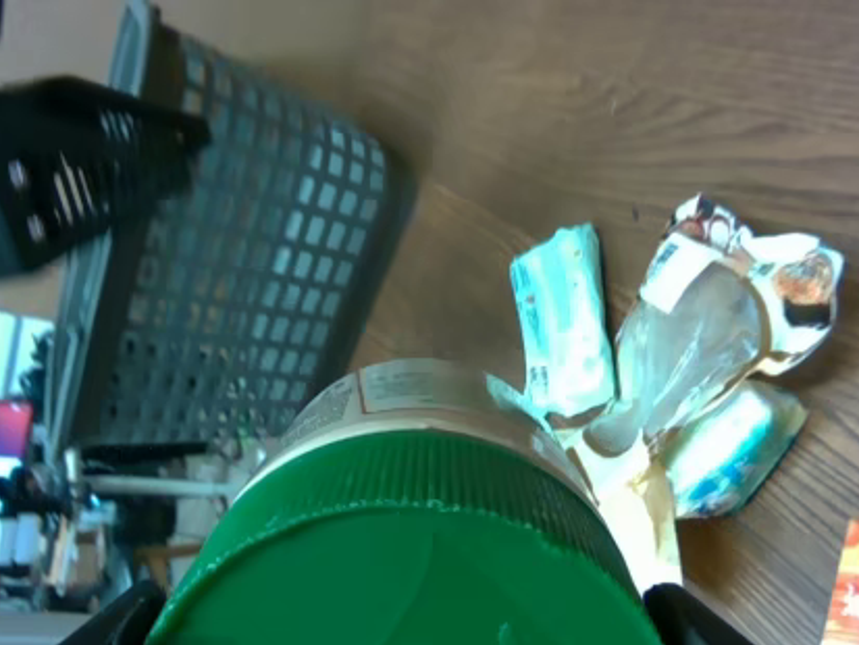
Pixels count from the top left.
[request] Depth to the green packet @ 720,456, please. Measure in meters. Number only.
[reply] 0.313
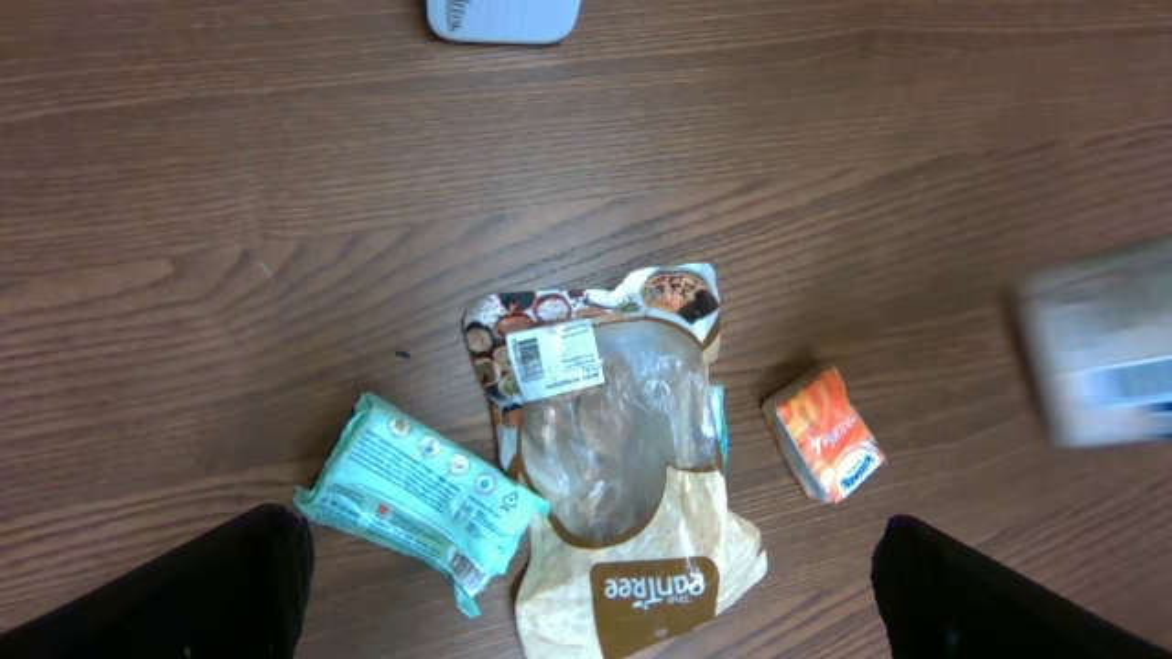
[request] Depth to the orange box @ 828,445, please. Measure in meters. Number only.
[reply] 0.378
